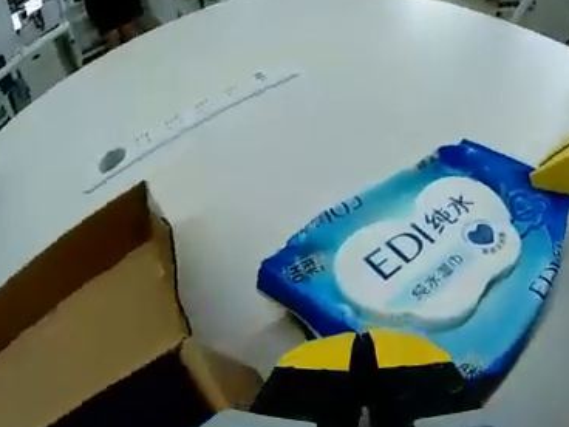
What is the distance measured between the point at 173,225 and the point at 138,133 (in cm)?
17.8

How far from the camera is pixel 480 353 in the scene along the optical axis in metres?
0.124

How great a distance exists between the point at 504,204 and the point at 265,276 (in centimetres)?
14.5

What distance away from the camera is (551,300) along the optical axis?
148 millimetres

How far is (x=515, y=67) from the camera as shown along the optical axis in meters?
0.322

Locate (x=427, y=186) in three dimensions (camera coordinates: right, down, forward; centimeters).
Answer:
(8.6, -1.6, 18.5)

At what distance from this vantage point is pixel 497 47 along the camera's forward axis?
365 mm

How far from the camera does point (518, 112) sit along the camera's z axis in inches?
10.34

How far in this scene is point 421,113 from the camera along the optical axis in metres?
0.288

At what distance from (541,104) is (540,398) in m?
0.311

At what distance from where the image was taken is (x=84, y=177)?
13.51 inches

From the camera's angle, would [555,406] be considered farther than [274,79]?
No

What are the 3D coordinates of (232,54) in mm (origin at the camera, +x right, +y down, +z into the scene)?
(-92, -243, 470)

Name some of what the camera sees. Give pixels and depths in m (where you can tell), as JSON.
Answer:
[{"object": "flat power strip", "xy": [190, 113], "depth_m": 0.372}, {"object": "open brown shoe box", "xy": [61, 336]}, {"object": "white table", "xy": [371, 53], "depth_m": 0.390}]

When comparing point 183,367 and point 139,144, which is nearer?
point 183,367

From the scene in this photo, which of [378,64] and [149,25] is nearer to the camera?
[378,64]

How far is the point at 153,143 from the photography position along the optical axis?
347 millimetres

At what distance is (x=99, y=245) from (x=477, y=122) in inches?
13.55
